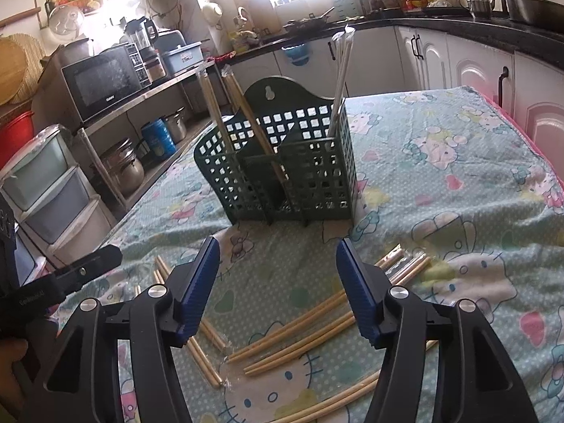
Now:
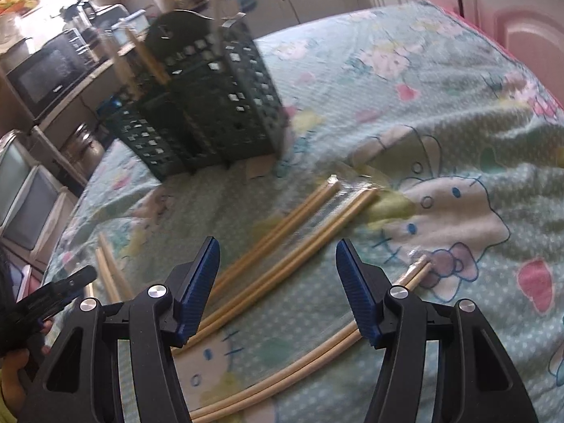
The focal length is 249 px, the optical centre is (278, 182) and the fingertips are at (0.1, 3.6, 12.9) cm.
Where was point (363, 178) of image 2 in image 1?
[420, 249]
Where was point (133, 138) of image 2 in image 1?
[216, 181]
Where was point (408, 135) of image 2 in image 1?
[455, 220]
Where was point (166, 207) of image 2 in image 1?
[244, 249]
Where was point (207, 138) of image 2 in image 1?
[296, 198]
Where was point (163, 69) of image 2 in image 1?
[260, 126]
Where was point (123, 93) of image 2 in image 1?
[213, 137]
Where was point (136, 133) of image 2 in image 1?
[218, 177]
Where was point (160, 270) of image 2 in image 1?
[239, 304]
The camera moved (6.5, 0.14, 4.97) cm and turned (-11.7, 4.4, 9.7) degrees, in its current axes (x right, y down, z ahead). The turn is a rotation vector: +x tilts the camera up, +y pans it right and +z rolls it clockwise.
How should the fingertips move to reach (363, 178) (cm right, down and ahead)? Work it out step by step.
Match in image 1: (420, 249)
Lens distortion: too large to triangulate
Depth ≈ 17.1 cm
Right of the camera ≈ 6.1 cm
Down from the camera ≈ -0.3 cm
From the fingertips = (right, down, depth) − fingertips = (6.1, -0.3, 17.1) − (0.1, 3.6, 12.9) = (6.0, -3.9, 4.2) cm
Between the fingers? no
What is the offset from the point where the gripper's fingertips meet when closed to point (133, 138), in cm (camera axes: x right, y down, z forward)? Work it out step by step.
Match in image 1: (216, 181)
Lens distortion: too large to triangulate
Depth ≈ 24.1 cm
Right of the camera ≈ -16.2 cm
Down from the camera ≈ -4.9 cm
From the fingertips = (right, down, depth) − fingertips = (-16.2, -4.9, 24.1) − (0.1, 3.6, 12.9) = (-16.3, -8.5, 11.2) cm
Between the fingers? no
